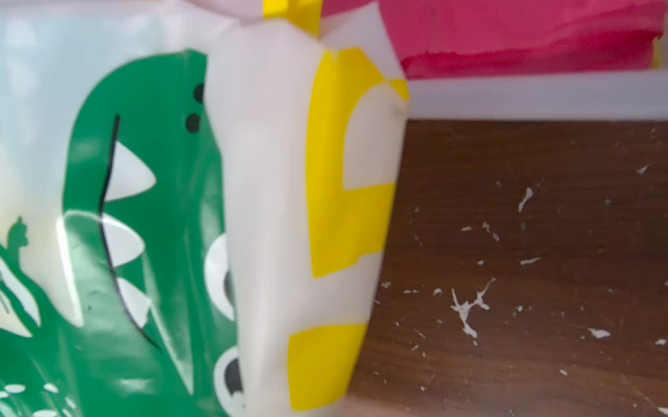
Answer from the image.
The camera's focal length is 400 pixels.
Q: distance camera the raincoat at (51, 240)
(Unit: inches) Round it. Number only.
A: 4
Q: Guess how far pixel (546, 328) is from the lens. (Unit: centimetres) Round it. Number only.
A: 23
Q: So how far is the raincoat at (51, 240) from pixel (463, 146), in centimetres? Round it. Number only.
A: 22
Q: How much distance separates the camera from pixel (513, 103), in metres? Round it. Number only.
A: 0.15
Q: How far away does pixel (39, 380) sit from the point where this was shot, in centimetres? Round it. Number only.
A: 13
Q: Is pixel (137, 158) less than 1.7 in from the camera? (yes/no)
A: no
